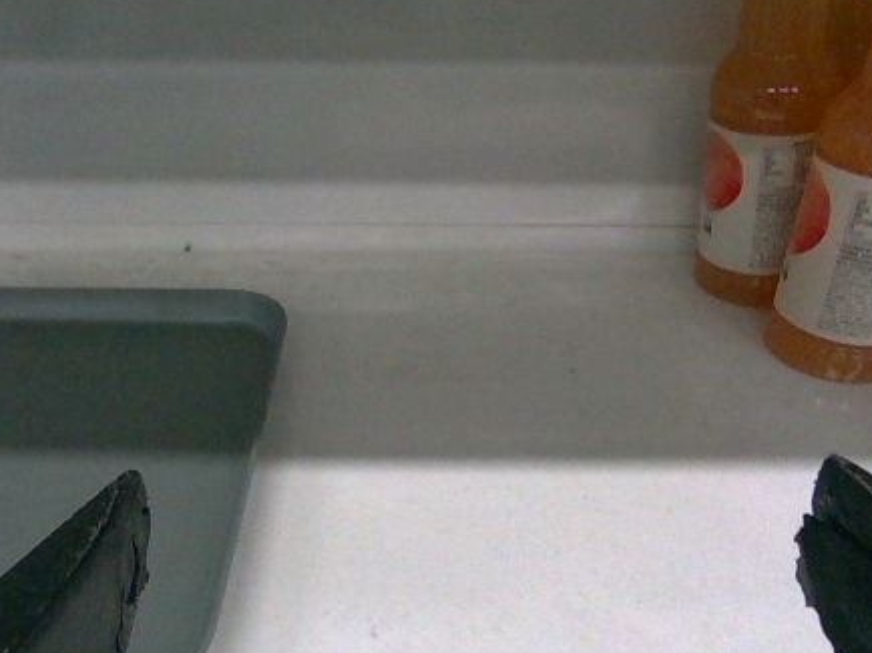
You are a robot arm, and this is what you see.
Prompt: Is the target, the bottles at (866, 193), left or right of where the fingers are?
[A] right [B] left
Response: A

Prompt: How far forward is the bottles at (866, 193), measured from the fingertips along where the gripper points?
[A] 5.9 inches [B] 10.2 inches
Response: B

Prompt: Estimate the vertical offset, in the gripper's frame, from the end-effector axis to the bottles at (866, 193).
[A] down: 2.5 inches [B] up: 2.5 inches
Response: A

